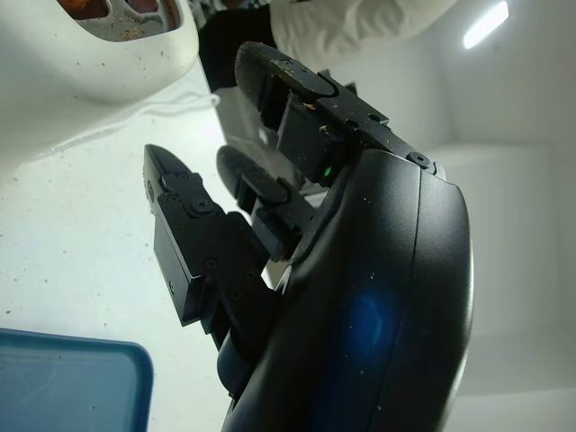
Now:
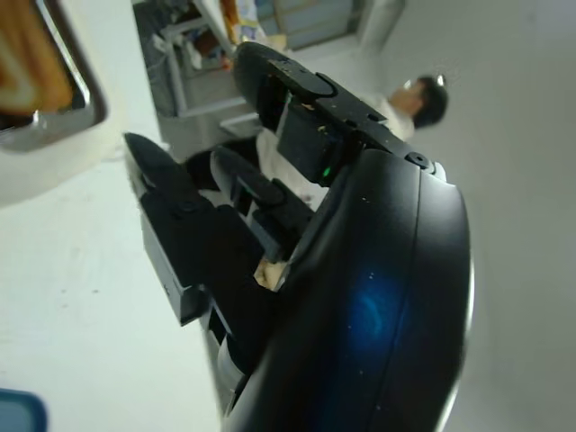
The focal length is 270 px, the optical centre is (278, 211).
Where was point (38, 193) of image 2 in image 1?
[130, 104]
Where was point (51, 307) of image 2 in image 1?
[140, 262]
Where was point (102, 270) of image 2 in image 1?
hidden
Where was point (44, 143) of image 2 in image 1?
[126, 42]
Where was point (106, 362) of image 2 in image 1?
hidden
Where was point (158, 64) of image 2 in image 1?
hidden
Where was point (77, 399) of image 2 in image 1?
[175, 347]
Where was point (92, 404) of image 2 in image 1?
[188, 352]
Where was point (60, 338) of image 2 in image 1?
[152, 292]
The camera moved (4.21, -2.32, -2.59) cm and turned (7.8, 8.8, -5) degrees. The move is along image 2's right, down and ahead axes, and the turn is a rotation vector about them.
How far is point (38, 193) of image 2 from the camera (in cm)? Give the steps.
Same point in image 1: (130, 104)
Lens distortion: small
Corrected for the turn = (130, 104) rotated by (-7.8, -8.8, 5) degrees = (89, 122)
Shift in y = 122 - 193 = -71 px
Pixels from centre = 122 - 211 = -89 px
Depth = (focal length · move down - pixels from centre · move ahead) / shift = (270 · (-2.32) - (-89) · (-2.59)) / (-71) = (-626.4 - 230.51) / (-71) = -856.91 / (-71) = 12.1 cm
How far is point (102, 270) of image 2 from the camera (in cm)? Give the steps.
Same point in image 1: hidden, so can't triangulate
Depth by eye ≈ 34.4 cm
